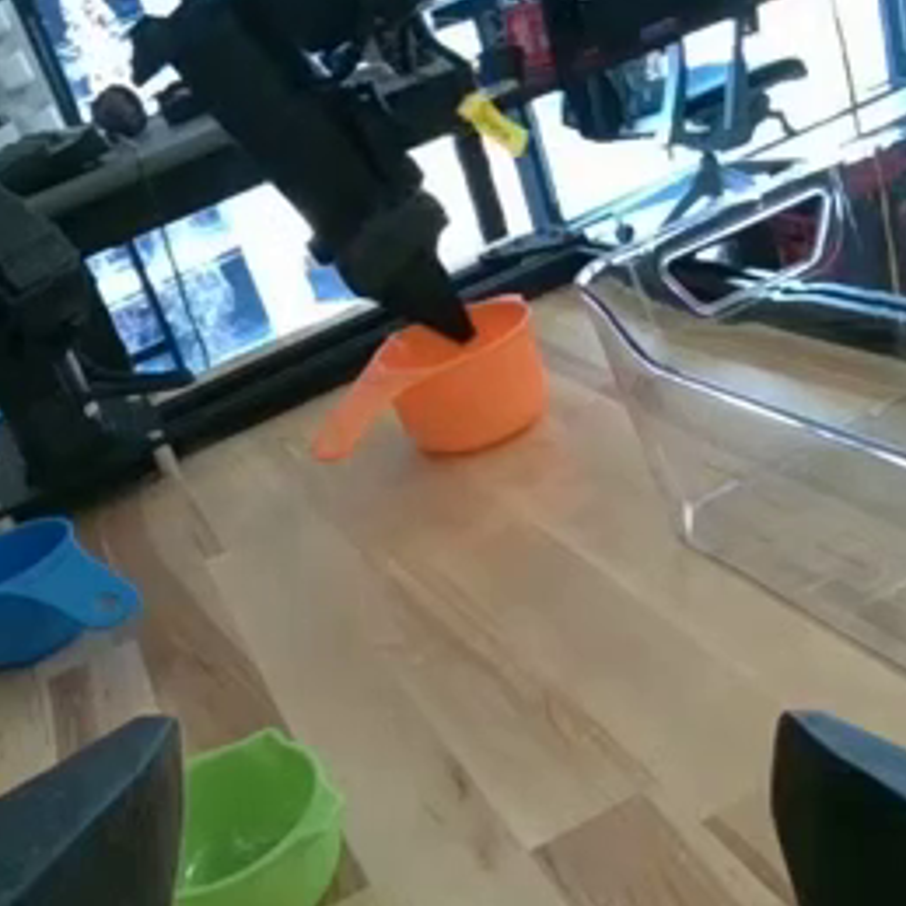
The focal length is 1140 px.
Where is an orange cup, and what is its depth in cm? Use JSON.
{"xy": [466, 390], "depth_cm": 56.9}
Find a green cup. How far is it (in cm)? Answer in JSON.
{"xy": [264, 806], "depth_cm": 36.0}
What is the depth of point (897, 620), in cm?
36.2
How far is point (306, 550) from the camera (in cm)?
55.5
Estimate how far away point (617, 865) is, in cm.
31.3
